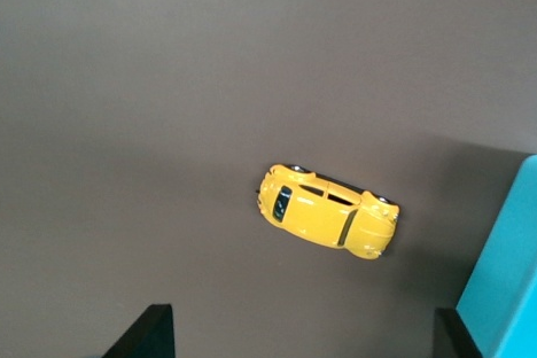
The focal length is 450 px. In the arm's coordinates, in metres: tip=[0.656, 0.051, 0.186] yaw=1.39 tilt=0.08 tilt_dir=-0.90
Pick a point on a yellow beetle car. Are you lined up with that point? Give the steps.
Yellow beetle car: pixel (327, 211)
Going straight down, the gripper lands at: (330, 200)
Offset right in the picture ≈ -0.002 m
Offset up in the picture ≈ -0.009 m
Picture right, in the arm's axes = (cos(yaw), sin(yaw)) = (cos(1.39), sin(1.39)) = (0.180, 0.984)
Picture up, in the arm's axes = (-sin(yaw), cos(yaw)) = (-0.984, 0.180)
Move = offset right × picture right + offset up × picture up = -0.002 × (0.180, 0.984) + (-0.009) × (-0.984, 0.180) = (0.008, -0.004) m
Goal = tip + move = (0.656, 0.051) + (0.008, -0.004) = (0.664, 0.047) m
Distance to move = √(0.008² + (-0.004)²) = 0.009 m
Lined up (within 0.02 m)? 0.009 < 0.02, so yes
